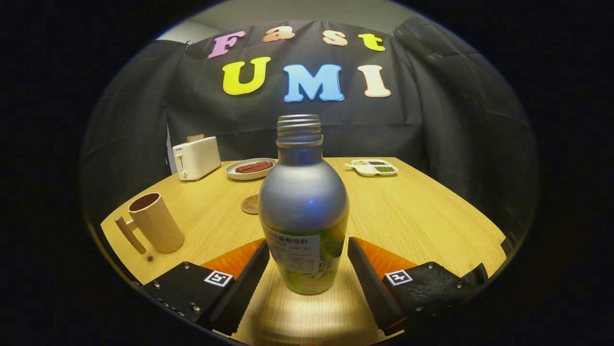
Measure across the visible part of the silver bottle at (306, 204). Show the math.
Physical span: about 5.8 cm
Edges: (259, 204), (348, 204)
Span in the image = 348 - 259 = 89 px
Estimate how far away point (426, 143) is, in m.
0.590
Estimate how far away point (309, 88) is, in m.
0.680
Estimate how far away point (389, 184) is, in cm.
38.5
